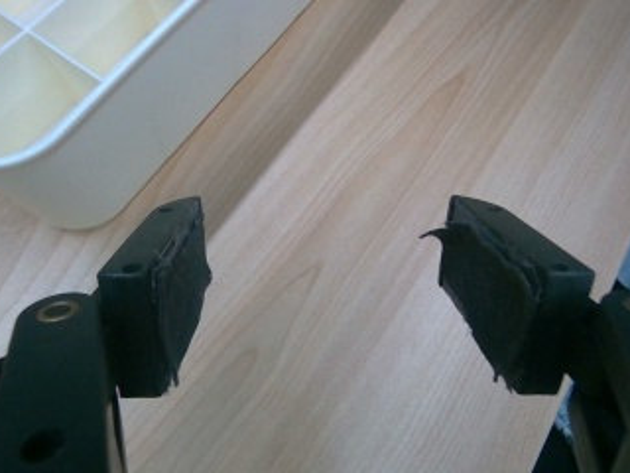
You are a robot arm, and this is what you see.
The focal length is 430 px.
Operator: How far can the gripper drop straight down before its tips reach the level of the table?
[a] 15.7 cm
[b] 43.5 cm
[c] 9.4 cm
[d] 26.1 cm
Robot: c
